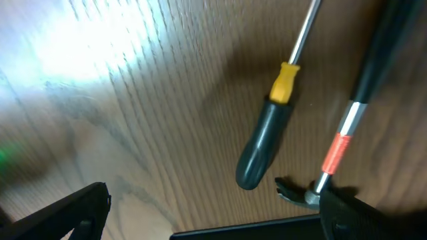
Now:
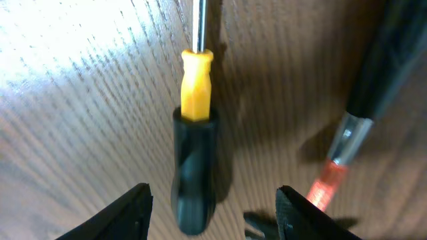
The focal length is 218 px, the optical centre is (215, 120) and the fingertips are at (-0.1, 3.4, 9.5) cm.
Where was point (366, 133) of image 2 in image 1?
[363, 112]
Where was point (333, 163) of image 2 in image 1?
[341, 135]
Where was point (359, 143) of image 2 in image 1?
[358, 120]
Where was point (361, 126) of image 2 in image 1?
[359, 108]
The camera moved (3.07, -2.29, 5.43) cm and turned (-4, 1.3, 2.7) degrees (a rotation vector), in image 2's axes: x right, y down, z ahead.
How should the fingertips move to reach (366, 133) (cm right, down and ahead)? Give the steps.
In image 1: (363, 112)
Lens distortion: small
With the camera's turn undone = (363, 112) rotated by (4, -1.3, -2.7) degrees = (356, 90)
Disparity in y = 90 - 133 = -43 px
Pixels from centre = 90 - 120 = -30 px
Depth = (focal length * move down - pixels from centre * move ahead) / disparity = (218 * (-2.29) - (-30) * 5.43) / (-43) = (-499.22 - (-162.9)) / (-43) = -336.32 / (-43) = 7.8 cm
Right of the camera = (x - centre x) * depth / focal length = (366 - 215) * 7.8 / 218 = 5.4 cm
Down from the camera = (y - centre y) * depth / focal length = (133 - 120) * 7.8 / 218 = 0.5 cm
From the fingertips = (right, down, depth) - fingertips = (5.4, 0.5, 7.8) - (-0.1, 3.4, 9.5) = (5.5, -2.9, -1.7) cm
Between the fingers? no
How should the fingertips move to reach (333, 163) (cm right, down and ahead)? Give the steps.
In image 1: (341, 135)
Lens distortion: small
With the camera's turn undone = (341, 135) rotated by (4, -1.3, -2.7) degrees = (335, 114)
Disparity in y = 114 - 163 = -49 px
Pixels from centre = 114 - 120 = -6 px
Depth = (focal length * move down - pixels from centre * move ahead) / disparity = (218 * (-2.29) - (-6) * 5.43) / (-49) = (-499.22 - (-32.58)) / (-49) = -466.64 / (-49) = 9.5 cm
Right of the camera = (x - centre x) * depth / focal length = (333 - 215) * 9.5 / 218 = 5.1 cm
Down from the camera = (y - centre y) * depth / focal length = (163 - 120) * 9.5 / 218 = 1.9 cm
From the fingertips = (right, down, depth) - fingertips = (5.1, 1.9, 9.5) - (-0.1, 3.4, 9.5) = (5.2, -1.5, 0.0) cm
Between the fingers? no
